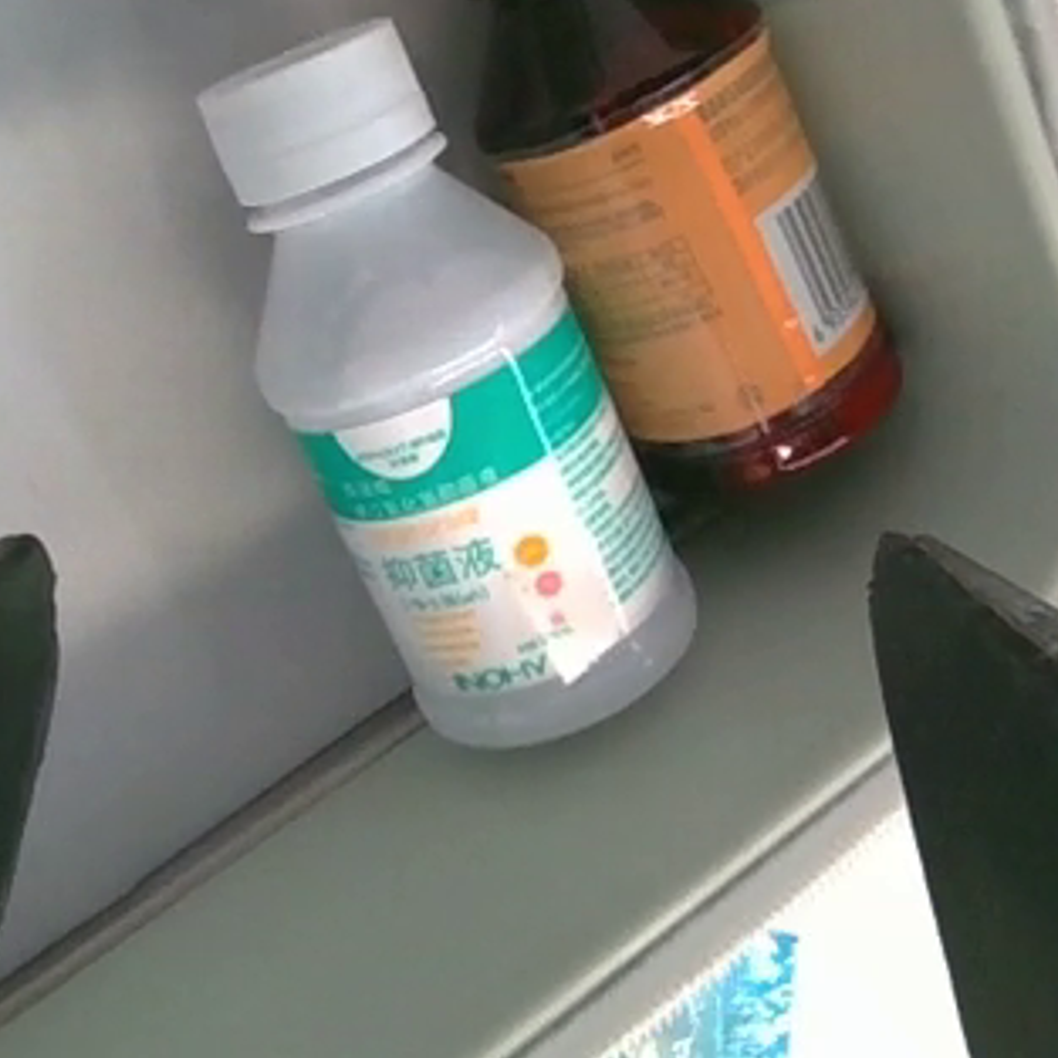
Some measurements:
What's the white bottle's width? -> Approximately 1.6 in.
how big is the white bottle lengthwise -> It measures roughly 3.9 in.
Camera-to-white bottle range? -> It's about 7.4 in away.
